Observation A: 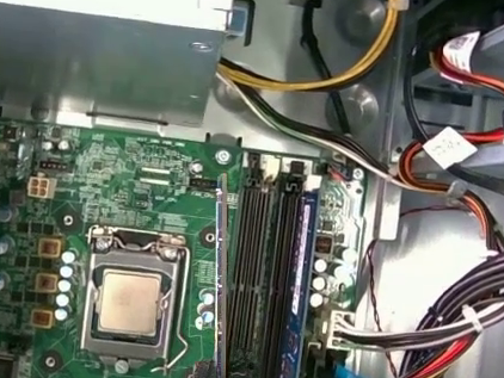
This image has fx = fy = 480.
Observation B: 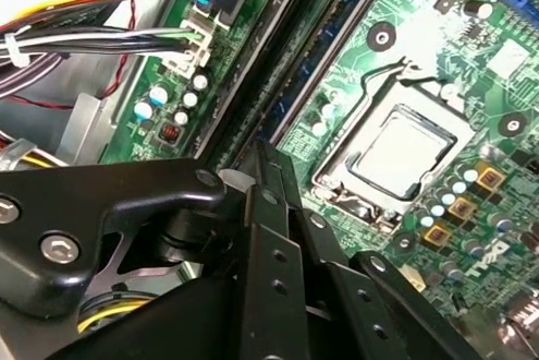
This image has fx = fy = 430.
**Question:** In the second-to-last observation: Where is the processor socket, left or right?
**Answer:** Left

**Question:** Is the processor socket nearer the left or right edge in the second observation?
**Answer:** Right

